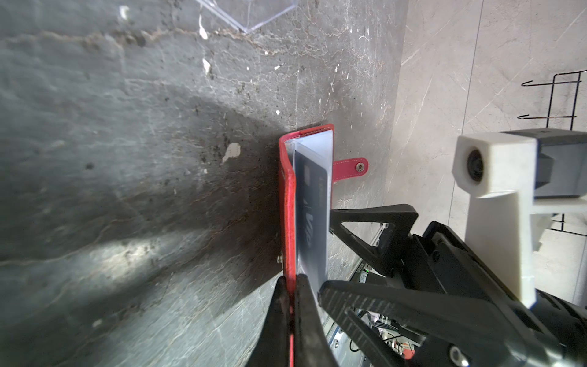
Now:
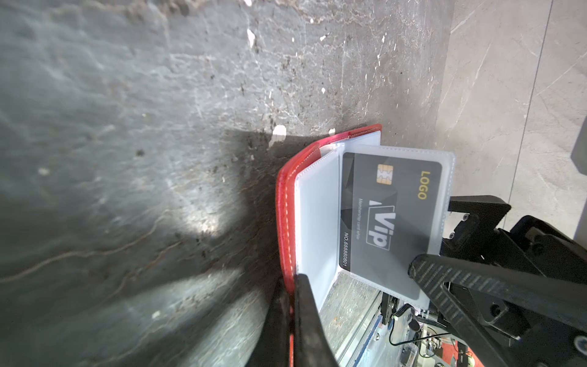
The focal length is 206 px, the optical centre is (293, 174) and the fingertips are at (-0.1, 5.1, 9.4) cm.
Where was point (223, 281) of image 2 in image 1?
[172, 289]
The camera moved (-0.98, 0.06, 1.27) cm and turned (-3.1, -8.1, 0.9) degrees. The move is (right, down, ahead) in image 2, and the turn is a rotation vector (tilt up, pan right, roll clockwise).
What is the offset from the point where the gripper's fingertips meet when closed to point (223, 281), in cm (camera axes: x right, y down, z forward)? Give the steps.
In image 1: (172, 289)
Lens distortion: small
With the camera's turn undone = (172, 289) rotated by (3.1, 8.1, -0.9) degrees = (213, 269)
Shift in y = 269 - 281 = -12 px
Pixels from centre = 269 - 174 = 95 px
Depth = (focal length * move down - pixels from centre * move ahead) / shift = (206 * 0.06 - 95 * 1.27) / (-12) = (12.36 - 120.65) / (-12) = -108.29 / (-12) = 9.0 cm
Right of the camera ~ -3.1 cm
Down from the camera ~ 4.5 cm
From the fingertips = (right, down, depth) - fingertips = (-3.1, 4.5, 9.0) - (-0.1, 5.1, 9.4) = (-3.0, -0.6, -0.4) cm
Between the fingers? maybe
